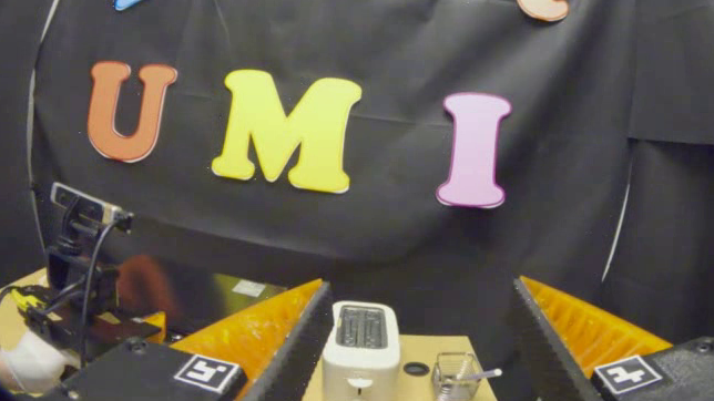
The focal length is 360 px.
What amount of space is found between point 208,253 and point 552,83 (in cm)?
100.4

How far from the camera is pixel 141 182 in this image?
84.9 centimetres

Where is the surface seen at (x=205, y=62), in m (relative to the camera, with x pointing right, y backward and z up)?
(-0.407, -0.794, 0.380)

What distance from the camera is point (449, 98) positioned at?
77.3cm

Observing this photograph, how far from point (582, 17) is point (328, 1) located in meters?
0.692

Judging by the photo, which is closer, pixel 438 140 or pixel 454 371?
pixel 454 371

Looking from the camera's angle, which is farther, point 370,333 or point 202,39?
point 202,39

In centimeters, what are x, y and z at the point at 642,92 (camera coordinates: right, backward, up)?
(74.4, -66.5, 29.6)

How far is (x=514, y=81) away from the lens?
0.747 meters

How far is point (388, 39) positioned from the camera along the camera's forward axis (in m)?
0.772

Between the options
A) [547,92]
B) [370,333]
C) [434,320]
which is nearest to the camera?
[370,333]

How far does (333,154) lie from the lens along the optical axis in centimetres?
82.4

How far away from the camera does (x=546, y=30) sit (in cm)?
72.6

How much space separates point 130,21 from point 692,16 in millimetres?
1566

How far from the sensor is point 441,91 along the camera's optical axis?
2.557 ft

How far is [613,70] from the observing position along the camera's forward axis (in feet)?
2.320

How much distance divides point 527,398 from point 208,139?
1.329 metres

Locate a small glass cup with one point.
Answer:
(454, 378)
